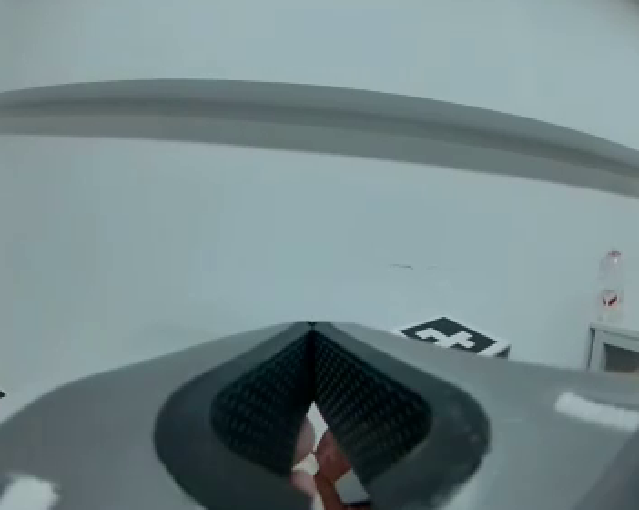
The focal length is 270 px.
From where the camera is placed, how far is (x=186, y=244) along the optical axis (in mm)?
790

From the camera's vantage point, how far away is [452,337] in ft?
0.607

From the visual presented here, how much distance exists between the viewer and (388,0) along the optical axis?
0.627 meters

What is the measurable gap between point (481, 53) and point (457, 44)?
0.086m

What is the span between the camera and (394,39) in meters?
0.634

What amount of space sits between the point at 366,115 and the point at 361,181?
8.44 inches

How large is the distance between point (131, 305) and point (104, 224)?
283 millimetres

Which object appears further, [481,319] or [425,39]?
[481,319]

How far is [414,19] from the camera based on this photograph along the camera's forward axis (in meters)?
0.633

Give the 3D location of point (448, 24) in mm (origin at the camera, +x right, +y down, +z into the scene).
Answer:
(438, -715, 637)

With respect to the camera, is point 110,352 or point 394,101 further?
point 110,352

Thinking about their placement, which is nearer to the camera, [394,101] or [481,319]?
[394,101]

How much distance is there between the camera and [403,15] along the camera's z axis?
631mm

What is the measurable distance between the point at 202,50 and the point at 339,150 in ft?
1.721

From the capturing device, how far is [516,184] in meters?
0.818

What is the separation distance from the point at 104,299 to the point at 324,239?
748 mm

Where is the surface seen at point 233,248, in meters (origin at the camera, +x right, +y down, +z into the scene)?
(-0.251, -0.013, 0.795)

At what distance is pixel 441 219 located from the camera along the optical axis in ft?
2.672

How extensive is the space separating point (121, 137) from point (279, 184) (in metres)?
0.610

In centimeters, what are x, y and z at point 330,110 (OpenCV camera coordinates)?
(3.7, -44.4, 76.6)

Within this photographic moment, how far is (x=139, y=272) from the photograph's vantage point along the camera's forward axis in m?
0.785
